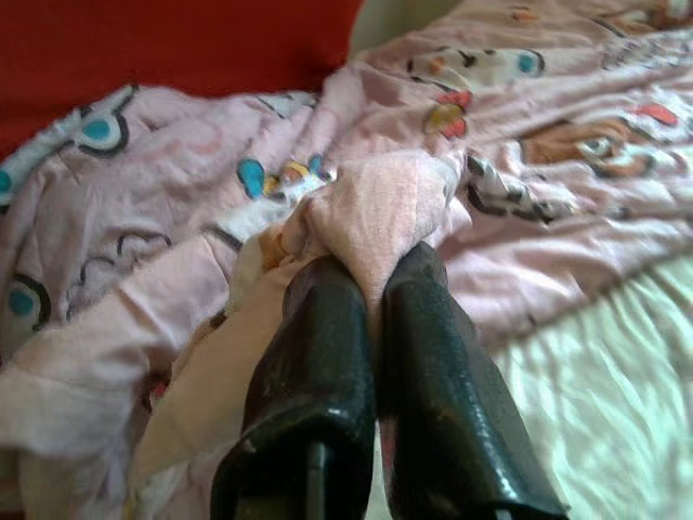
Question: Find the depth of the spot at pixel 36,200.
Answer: approx. 40.5 cm

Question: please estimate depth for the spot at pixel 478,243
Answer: approx. 42.7 cm

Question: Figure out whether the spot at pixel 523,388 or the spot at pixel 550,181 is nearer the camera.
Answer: the spot at pixel 523,388

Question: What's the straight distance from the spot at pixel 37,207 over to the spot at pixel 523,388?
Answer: approx. 46.7 cm

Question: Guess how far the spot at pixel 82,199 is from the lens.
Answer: approx. 40.3 cm

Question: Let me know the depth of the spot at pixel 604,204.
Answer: approx. 43.8 cm

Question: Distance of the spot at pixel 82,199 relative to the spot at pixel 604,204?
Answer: approx. 51.4 cm

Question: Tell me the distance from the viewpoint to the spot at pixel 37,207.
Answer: approx. 40.4 cm

